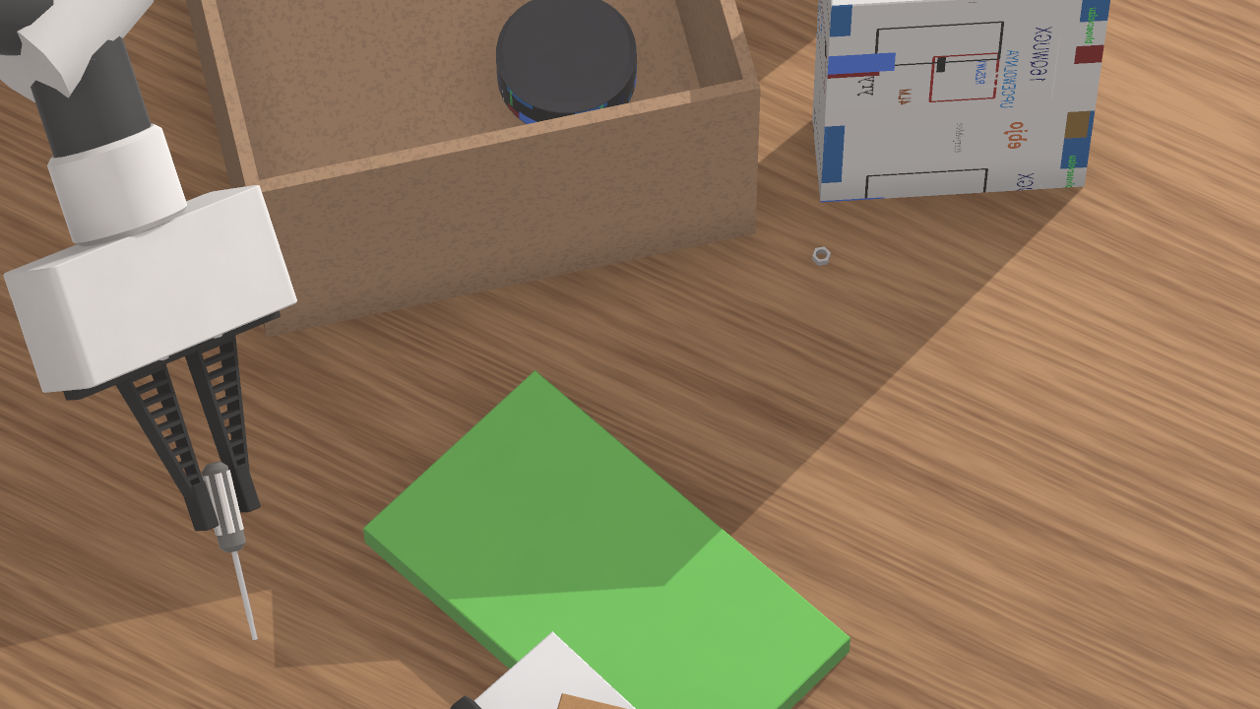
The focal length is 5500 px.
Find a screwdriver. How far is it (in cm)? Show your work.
Pixel: (228, 523)
Edges: (213, 463), (254, 639)
Span in pixels = sqrt((254 - 213)^2 + (639 - 463)^2) = 181 px
Real span ≈ 9.3 cm
Depth = focal length * real span / span in pixels = 5500 * 9.3 / 181 = 282.6 cm
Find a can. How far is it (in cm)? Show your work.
Pixel: (565, 59)
Edges: (496, 62), (636, 62)
Span in pixels = 636 - 496 = 140 px
Real span ≈ 8.4 cm
Depth = focal length * real span / span in pixels = 5500 * 8.4 / 140 = 330.0 cm
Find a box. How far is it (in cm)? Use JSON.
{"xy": [599, 564], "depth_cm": 317.9}
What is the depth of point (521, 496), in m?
3.200
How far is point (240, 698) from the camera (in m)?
3.162
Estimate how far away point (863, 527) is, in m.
3.213
